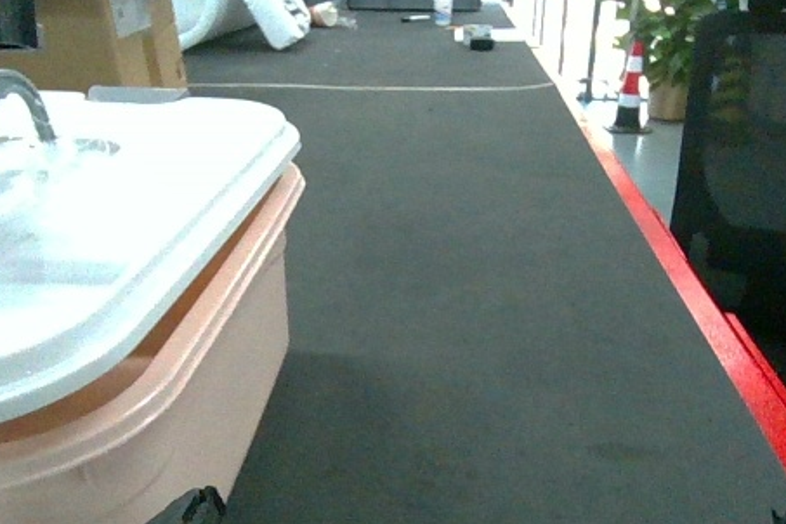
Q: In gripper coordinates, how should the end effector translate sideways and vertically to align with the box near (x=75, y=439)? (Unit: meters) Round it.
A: You'd move 0.12 m to the left and 0.06 m down.
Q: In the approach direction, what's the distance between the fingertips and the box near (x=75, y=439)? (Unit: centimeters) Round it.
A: Looks like 10 cm.
